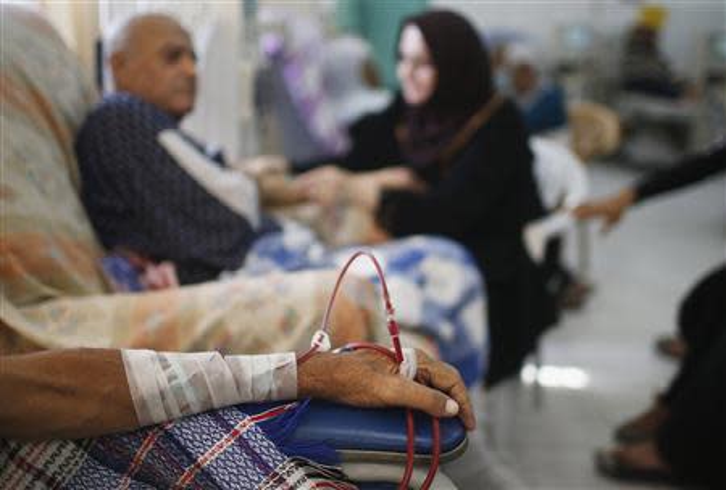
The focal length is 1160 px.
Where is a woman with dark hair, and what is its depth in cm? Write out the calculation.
Pixel: (452, 174)
Edge pixels: (400, 29), (520, 365)
Size in pixels = √((520 - 400)² + (365 - 29)²) = 357 px
True size ≈ 95.4 cm
Depth = focal length × true size / size in pixels = 1160 × 95.4 / 357 = 310.0 cm
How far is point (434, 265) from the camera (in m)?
2.763
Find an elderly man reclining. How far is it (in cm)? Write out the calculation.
Pixel: (225, 202)
Edge pixels: (92, 115), (483, 347)
Size in pixels = √((483 - 92)² + (347 - 115)²) = 455 px
True size ≈ 101.7 cm
Depth = focal length × true size / size in pixels = 1160 × 101.7 / 455 = 259.3 cm
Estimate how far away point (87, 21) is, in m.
2.908
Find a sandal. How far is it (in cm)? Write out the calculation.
Pixel: (642, 424)
Edge pixels: (617, 440), (667, 408)
Size in pixels = √((667 - 617)² + (440 - 408)²) = 59 px
True size ≈ 17.0 cm
Depth = focal length × true size / size in pixels = 1160 × 17.0 / 59 = 334.2 cm
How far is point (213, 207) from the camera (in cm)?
256.9
